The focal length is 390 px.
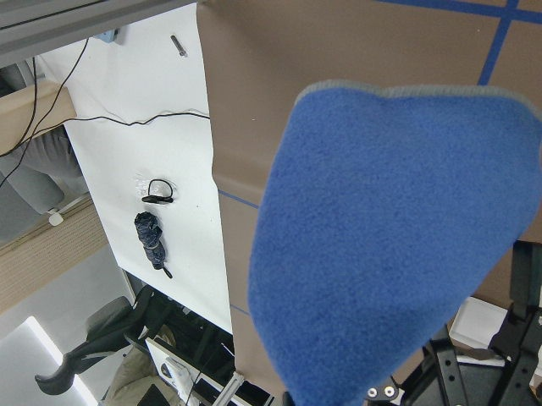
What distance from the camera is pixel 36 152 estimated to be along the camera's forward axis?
1275 millimetres

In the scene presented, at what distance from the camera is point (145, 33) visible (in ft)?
2.647

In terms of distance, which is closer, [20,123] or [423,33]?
[423,33]

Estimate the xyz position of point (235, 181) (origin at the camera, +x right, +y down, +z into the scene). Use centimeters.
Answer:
(-7.0, -3.9, 75.3)

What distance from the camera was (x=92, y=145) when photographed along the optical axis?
3.929 feet

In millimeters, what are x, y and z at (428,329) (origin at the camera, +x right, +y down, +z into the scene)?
(68, 55, 169)

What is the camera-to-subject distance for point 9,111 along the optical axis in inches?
38.79

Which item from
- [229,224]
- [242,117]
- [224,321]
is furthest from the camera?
[224,321]

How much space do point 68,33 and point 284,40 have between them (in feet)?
0.871

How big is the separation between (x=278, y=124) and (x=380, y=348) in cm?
49.6

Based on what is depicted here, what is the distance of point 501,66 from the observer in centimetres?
41.2

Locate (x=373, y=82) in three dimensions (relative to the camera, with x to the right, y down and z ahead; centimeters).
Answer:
(12.9, -15.2, 49.7)

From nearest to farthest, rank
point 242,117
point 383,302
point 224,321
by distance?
point 383,302 → point 242,117 → point 224,321

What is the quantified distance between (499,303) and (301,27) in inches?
19.27

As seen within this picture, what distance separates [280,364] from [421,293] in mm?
67

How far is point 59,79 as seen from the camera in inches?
42.85

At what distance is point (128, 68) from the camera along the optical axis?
2.956ft

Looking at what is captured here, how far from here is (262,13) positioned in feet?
1.723

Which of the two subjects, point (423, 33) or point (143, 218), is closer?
point (423, 33)

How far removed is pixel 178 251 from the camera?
128.9 centimetres

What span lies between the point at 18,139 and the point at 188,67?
56.0 centimetres

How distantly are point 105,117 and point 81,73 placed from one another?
0.125m

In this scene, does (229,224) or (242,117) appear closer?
(242,117)
